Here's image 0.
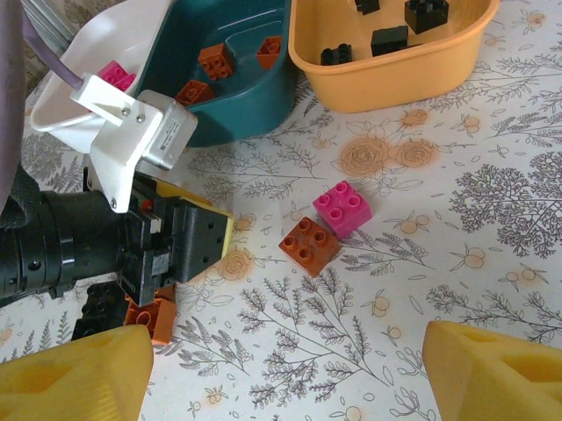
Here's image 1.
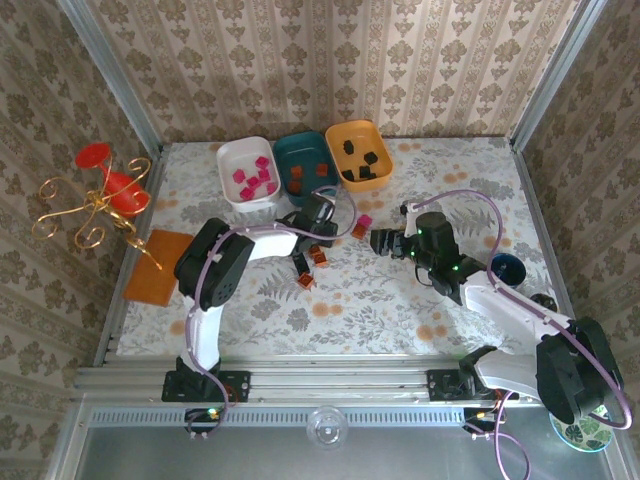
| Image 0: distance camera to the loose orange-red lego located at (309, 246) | 24.8 centimetres |
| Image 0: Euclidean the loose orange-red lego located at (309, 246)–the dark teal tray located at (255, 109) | 14.1 centimetres |
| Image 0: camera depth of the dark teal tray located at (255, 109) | 31.1 centimetres |
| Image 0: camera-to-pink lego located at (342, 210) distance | 25.4 centimetres |
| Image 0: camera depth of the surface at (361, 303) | 23.5 centimetres |
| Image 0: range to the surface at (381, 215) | 26.3 centimetres |
